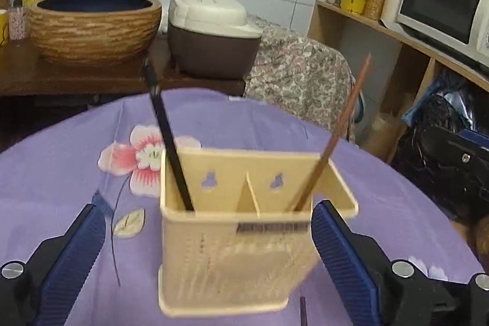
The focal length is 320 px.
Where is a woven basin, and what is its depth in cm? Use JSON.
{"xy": [91, 30], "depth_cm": 67.1}
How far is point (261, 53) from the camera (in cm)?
90.4
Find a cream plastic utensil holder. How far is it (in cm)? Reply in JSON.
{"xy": [237, 256], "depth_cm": 21.6}
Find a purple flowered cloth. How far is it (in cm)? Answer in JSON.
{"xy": [28, 195], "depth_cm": 35.2}
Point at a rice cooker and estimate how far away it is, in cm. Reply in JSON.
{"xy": [214, 39], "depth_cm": 70.6}
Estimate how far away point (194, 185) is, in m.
0.258
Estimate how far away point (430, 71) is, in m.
0.764
